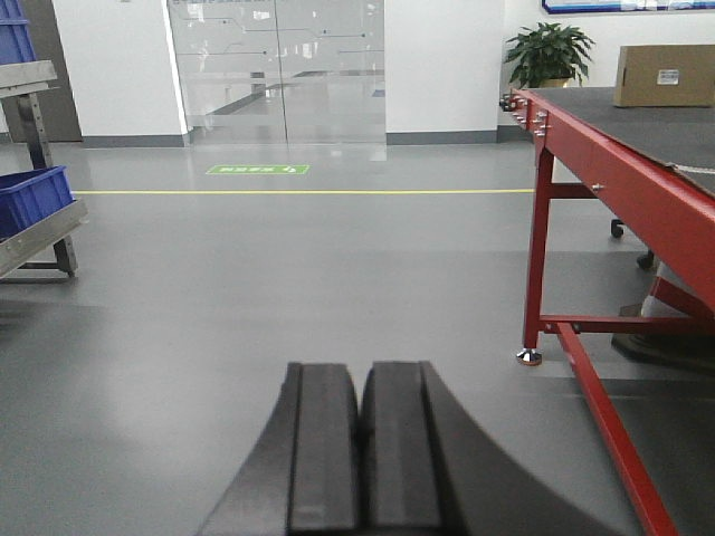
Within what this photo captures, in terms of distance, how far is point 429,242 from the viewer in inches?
107.52

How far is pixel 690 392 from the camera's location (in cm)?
157.6

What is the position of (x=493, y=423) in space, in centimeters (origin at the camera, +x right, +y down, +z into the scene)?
(37.0, 46.8, 148.5)

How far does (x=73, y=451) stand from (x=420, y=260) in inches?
61.60

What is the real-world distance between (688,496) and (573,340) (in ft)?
1.566

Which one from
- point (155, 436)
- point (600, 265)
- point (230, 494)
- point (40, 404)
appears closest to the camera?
point (230, 494)

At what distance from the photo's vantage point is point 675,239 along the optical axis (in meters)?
0.761

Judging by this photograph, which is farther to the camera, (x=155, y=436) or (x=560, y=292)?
(x=560, y=292)

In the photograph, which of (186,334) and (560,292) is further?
(560,292)

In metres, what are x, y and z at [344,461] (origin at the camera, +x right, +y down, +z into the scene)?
(-0.002, 0.035, 0.090)

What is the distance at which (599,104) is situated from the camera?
1.586 metres

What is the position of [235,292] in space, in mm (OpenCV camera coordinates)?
(-494, 178, 2288)

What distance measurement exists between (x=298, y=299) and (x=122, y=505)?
3.430 ft

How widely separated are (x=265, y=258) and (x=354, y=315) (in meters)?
0.726

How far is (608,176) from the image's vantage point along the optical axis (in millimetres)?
1035

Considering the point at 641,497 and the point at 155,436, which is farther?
the point at 155,436

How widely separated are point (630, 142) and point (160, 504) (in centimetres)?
126.9

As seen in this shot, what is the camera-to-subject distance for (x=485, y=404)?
1.565 meters

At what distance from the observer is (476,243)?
8.840 feet

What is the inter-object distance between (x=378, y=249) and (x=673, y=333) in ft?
4.415

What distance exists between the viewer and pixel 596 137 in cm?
115.0

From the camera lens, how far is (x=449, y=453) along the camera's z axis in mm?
88

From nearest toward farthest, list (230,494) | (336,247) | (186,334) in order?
1. (230,494)
2. (186,334)
3. (336,247)
